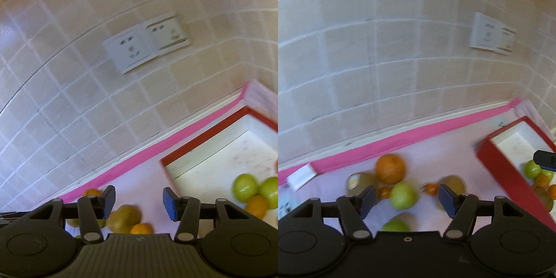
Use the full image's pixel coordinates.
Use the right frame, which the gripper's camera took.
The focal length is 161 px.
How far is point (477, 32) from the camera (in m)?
0.246
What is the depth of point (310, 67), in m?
0.183
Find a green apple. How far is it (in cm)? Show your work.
Position in the image: (403, 196)
Edges: (395, 184), (410, 207)
Size in the image = √((410 - 395)² + (207 - 184)²) = 27 px
True size ≈ 4.5 cm
Depth = focal length · true size / size in the image = 161 · 4.5 / 27 = 26.8 cm
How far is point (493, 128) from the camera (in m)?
0.408
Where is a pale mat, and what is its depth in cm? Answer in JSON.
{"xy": [428, 145], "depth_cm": 35.8}
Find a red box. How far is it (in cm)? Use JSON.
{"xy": [512, 184], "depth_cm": 27.2}
